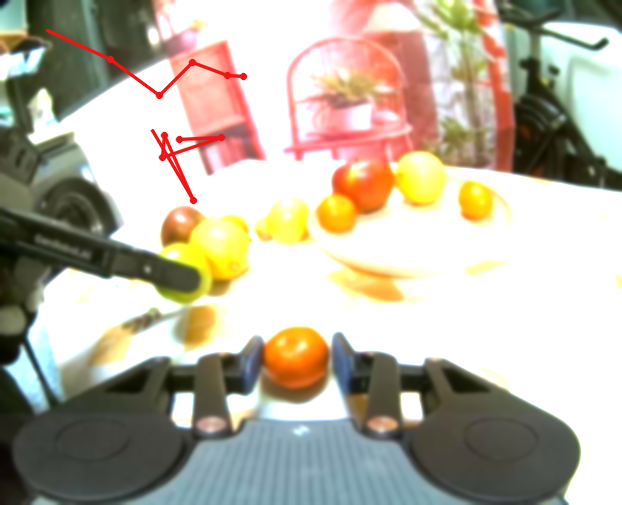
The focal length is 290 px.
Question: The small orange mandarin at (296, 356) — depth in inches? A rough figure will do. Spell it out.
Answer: Five inches

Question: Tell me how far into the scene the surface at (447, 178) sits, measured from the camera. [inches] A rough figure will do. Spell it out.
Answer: Eleven inches

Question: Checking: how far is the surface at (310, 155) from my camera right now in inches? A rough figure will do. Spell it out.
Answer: Thirty-six inches

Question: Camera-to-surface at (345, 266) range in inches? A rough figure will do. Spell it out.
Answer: Nine inches

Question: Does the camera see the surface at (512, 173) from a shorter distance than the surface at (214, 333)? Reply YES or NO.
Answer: NO

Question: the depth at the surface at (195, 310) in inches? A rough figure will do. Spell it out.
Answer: Nine inches

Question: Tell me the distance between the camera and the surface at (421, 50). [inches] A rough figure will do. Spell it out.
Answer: Twenty-eight inches

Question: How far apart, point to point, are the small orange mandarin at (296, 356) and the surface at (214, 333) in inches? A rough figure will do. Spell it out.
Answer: Four inches

